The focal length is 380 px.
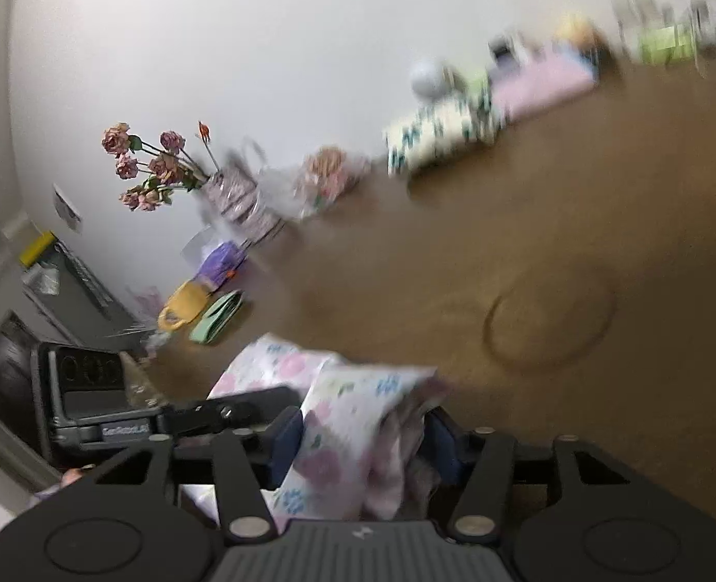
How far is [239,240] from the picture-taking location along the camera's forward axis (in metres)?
1.131

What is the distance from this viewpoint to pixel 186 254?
98.2cm

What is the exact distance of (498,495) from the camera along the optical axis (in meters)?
0.062

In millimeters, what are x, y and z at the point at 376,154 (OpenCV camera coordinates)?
(41, -317, 853)

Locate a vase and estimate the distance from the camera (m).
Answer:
[240,199], 1.062 m

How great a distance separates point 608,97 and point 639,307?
0.326 m

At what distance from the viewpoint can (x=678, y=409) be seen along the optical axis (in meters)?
0.099

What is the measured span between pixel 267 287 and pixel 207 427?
43.7 cm

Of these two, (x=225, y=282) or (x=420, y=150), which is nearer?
(x=420, y=150)

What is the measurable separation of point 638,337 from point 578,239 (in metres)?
0.090

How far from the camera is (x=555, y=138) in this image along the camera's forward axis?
331 mm

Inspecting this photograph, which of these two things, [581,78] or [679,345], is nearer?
[679,345]

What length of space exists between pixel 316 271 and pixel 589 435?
41.1cm

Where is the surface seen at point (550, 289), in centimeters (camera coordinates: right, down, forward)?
(10.6, -0.2, 19.4)

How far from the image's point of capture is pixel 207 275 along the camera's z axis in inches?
37.47

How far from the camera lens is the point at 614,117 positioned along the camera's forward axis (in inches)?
11.21

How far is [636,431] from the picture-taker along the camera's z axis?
0.351 ft

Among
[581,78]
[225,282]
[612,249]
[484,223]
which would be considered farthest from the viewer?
[225,282]
